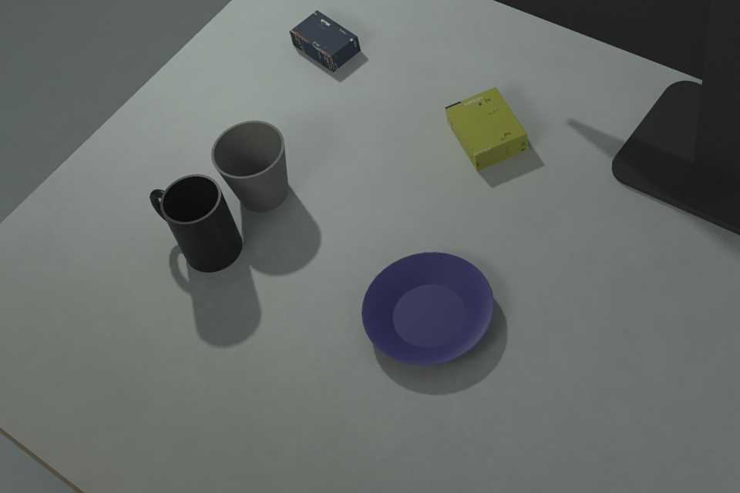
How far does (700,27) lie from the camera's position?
1.163 metres

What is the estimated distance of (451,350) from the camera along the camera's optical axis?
47.34 inches

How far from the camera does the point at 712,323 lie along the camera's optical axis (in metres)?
1.187

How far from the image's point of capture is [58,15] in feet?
9.256

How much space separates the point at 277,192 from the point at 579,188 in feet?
1.145

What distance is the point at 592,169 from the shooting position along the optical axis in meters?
1.325

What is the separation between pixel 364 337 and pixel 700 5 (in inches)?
19.14

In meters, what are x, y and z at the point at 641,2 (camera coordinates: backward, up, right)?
(-1.189, 0.252, 0.281)

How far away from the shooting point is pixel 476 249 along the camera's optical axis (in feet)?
4.221

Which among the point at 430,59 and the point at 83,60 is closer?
the point at 430,59

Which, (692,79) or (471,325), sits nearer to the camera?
(471,325)

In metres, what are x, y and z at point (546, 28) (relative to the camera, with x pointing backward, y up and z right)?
(-1.465, 0.278, 0.224)

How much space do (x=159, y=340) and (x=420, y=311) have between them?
29.5 cm

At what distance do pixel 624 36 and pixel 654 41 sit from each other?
0.118 ft

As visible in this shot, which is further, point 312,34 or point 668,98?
point 312,34

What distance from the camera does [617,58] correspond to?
1.417 meters

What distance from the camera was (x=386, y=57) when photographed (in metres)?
1.480
